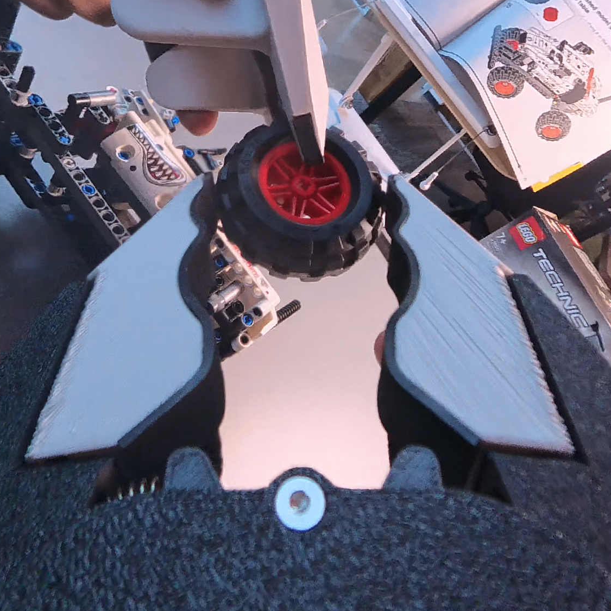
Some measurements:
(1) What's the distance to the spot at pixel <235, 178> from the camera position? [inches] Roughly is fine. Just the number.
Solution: 5
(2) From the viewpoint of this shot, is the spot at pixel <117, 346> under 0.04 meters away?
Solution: no
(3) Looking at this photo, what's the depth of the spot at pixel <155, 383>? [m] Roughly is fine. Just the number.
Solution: 0.07
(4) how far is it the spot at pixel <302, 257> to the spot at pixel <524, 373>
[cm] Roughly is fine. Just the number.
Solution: 6
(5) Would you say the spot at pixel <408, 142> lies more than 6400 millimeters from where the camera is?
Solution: no
